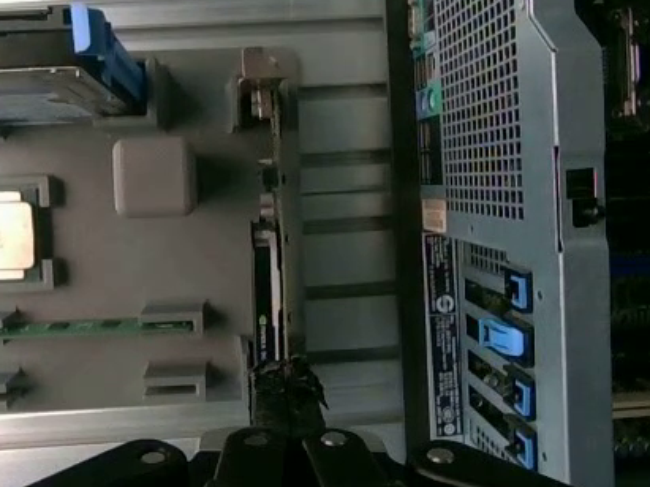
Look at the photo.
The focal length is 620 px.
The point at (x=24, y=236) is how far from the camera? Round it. Roughly 13 inches from the viewpoint.
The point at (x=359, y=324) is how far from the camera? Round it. Roughly 15 inches from the viewpoint.
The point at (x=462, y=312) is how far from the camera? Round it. Roughly 15 inches from the viewpoint.
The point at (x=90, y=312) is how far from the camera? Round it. Roughly 14 inches from the viewpoint.
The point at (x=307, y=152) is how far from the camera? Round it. Roughly 15 inches from the viewpoint.
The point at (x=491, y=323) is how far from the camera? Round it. Roughly 10 inches from the viewpoint.
